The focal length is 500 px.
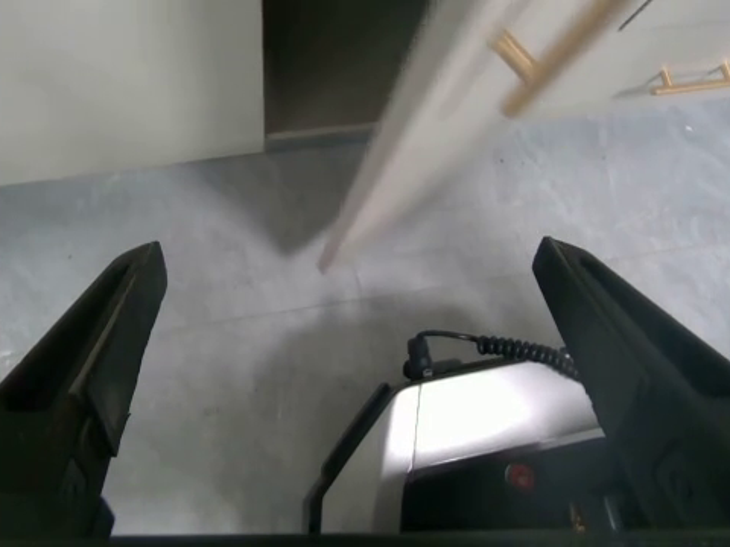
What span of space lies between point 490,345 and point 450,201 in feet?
1.118

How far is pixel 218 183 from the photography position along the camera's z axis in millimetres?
792

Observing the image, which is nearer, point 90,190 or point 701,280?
point 90,190

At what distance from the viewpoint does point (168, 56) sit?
446 millimetres

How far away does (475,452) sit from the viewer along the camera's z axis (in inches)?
21.65

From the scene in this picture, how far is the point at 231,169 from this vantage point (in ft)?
2.626

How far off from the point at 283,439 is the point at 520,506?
0.349m

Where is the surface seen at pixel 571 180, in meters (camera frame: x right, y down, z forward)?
(0.359, -0.165, 0.919)

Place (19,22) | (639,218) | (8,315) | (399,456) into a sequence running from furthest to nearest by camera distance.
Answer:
(639,218)
(8,315)
(399,456)
(19,22)

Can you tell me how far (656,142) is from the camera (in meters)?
0.969

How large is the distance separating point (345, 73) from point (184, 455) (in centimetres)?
61.2

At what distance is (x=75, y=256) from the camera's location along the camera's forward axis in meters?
0.726

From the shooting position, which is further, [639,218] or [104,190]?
[639,218]

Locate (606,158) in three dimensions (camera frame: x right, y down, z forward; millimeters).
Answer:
(429, -206, 940)

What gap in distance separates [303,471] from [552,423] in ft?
1.205

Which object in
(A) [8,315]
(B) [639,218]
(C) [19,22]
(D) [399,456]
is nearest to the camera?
(C) [19,22]

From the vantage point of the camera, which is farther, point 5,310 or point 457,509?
point 5,310

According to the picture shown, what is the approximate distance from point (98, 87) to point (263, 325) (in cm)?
41.6

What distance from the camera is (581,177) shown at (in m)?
0.924

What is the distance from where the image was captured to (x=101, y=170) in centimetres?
64.5

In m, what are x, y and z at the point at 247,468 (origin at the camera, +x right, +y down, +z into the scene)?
(-0.177, 0.291, 0.723)

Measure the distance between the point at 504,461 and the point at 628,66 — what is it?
1.778 feet

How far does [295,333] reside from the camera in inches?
30.50
